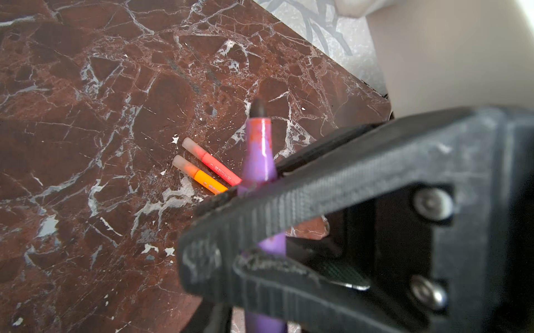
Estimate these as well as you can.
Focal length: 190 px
<question>Viewed in portrait after a clockwise quarter-turn, does the orange pen at 182,164 lie toward the bottom or top?</question>
<answer>top</answer>
<question>Moving straight at a fixed speed, which of the purple pen at 258,172 or the orange pen at 182,164 would take the camera more seconds to touch?</question>
<answer>the orange pen</answer>
<question>If someone wrongly assumed the purple pen at 258,172 and the orange pen at 182,164 were equally far from the camera, would they underestimate or overestimate how big the orange pen at 182,164 is compared with the purple pen at 258,172?</question>
<answer>underestimate</answer>
